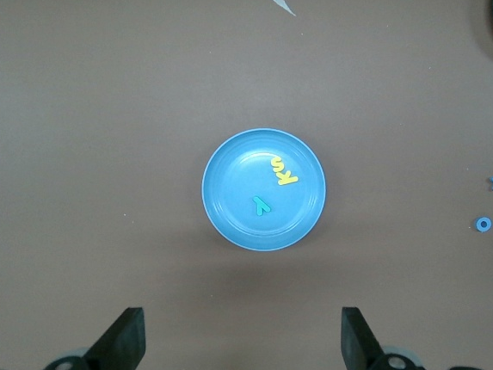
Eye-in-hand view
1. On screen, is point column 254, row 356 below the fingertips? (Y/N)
Y.
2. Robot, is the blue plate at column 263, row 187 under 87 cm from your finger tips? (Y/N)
Y.
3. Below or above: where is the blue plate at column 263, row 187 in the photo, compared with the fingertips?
Above.
